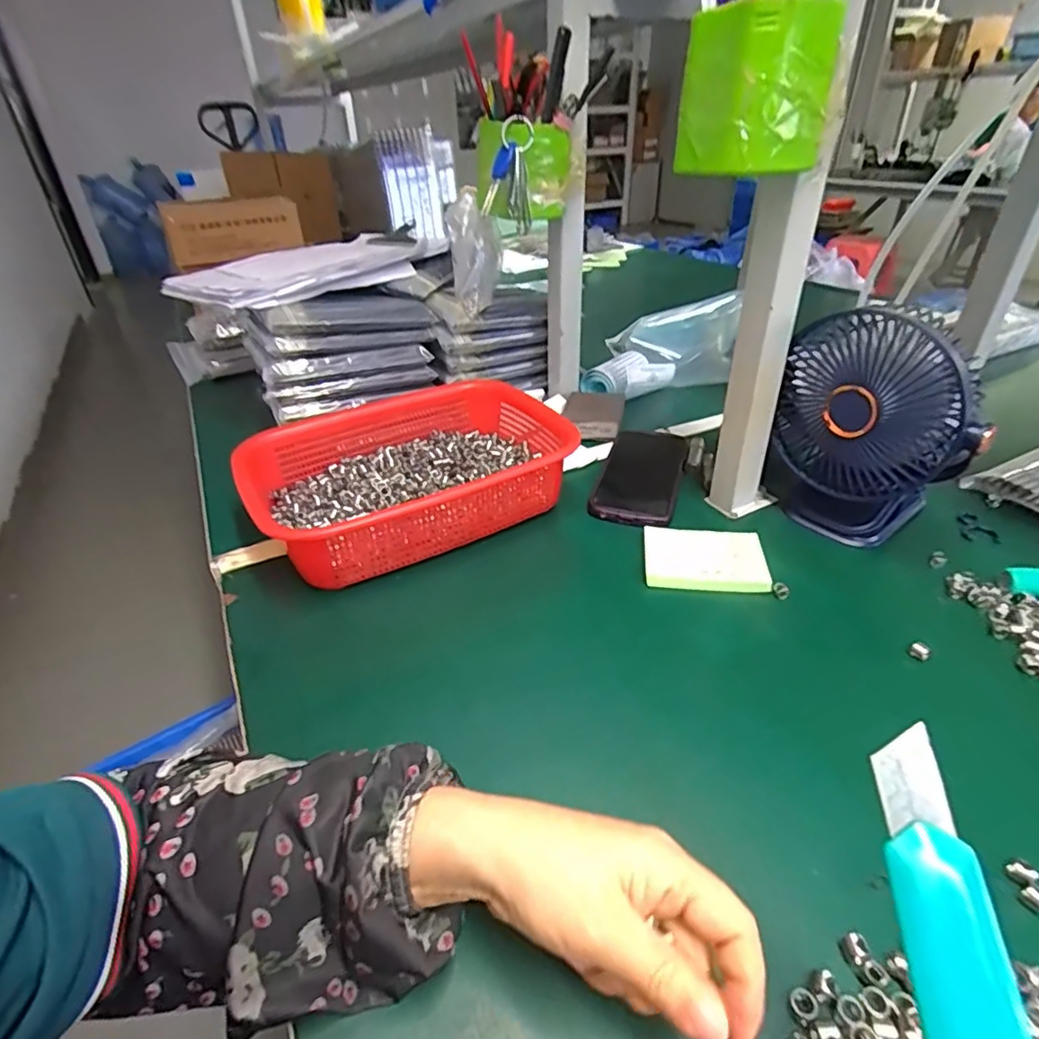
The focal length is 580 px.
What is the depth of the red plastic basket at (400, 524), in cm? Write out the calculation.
Edge pixels: (250, 520), (577, 430)
Actual size ≈ 32.4 cm
Size in the image = √((577 − 250)² + (520 − 430)²) = 339 px
Depth = focal length × actual size ÷ size in the image = 580 × 32.4 ÷ 339 = 55.4 cm
